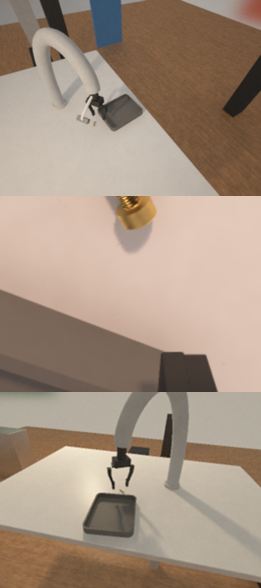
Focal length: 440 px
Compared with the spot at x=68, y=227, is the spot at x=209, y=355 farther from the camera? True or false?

True.

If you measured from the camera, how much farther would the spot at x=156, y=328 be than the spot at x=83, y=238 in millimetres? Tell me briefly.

The spot at x=156, y=328 is 27 mm farther back.

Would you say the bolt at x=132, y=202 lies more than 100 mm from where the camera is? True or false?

True.

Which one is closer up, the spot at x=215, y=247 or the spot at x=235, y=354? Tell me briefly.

The spot at x=215, y=247, it seems.

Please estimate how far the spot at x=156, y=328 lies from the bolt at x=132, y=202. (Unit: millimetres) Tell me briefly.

I get 60 mm.

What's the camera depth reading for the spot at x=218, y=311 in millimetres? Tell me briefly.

Roughly 167 mm from the viewpoint.

